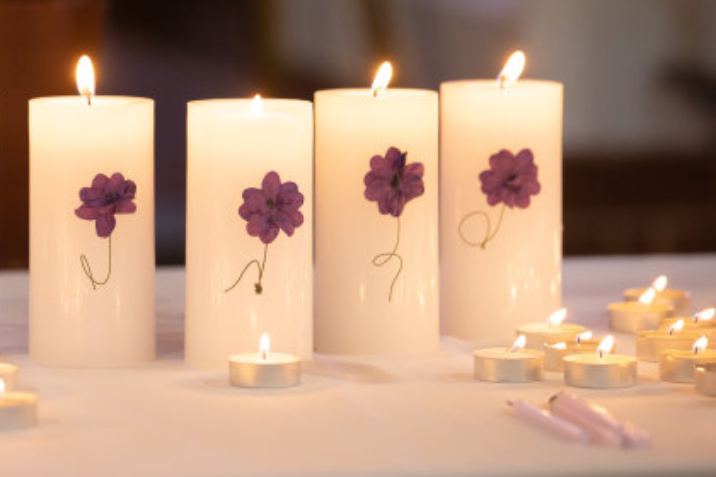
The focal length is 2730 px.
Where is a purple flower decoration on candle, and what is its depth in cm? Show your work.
Position in the image: (392, 196)
Edge pixels: (389, 300), (394, 147)
Size in the image = √((394 − 389)² + (300 − 147)²) = 153 px
Actual size ≈ 8.5 cm
Depth = focal length × actual size / size in the image = 2730 × 8.5 / 153 = 151.7 cm
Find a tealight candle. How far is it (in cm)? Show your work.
Position in the image: (600, 368)
Edge pixels: (565, 368), (635, 367)
Size in the image = √((635 − 565)² + (368 − 367)²) = 70 px
Actual size ≈ 3.6 cm
Depth = focal length × actual size / size in the image = 2730 × 3.6 / 70 = 140.4 cm
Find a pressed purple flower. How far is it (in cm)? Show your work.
Position in the image: (271, 208)
Edge pixels: (256, 237), (287, 183)
Size in the image = √((287 − 256)² + (237 − 183)²) = 62 px
Actual size ≈ 3.3 cm
Depth = focal length × actual size / size in the image = 2730 × 3.3 / 62 = 145.3 cm
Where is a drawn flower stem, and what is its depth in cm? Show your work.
Position in the image: (391, 256)
Edge pixels: (389, 300), (396, 217)
Size in the image = √((396 − 389)² + (300 − 217)²) = 83 px
Actual size ≈ 4.6 cm
Depth = focal length × actual size / size in the image = 2730 × 4.6 / 83 = 151.3 cm
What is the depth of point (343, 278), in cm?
151.3
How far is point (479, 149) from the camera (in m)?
1.559
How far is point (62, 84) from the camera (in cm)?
193.8
